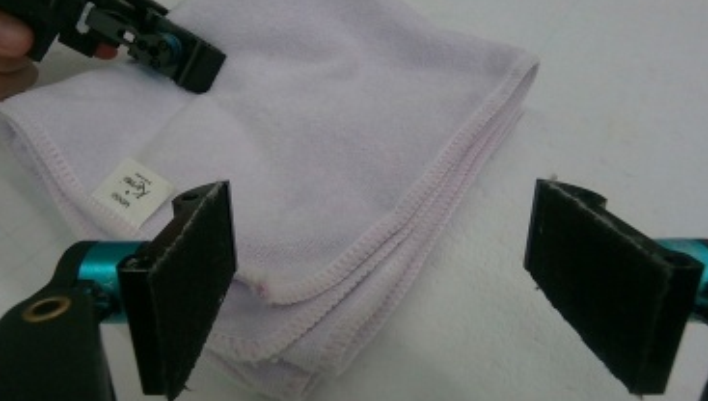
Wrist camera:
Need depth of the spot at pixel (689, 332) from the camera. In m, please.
Maybe 0.150 m.
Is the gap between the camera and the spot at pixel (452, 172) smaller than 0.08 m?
No.
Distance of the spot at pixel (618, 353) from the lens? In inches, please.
The depth is 2.9 in.
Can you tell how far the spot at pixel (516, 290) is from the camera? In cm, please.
Roughly 16.0 cm.
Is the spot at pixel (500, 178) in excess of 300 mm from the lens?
No.
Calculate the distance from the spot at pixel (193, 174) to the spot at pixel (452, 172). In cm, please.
~11.1 cm
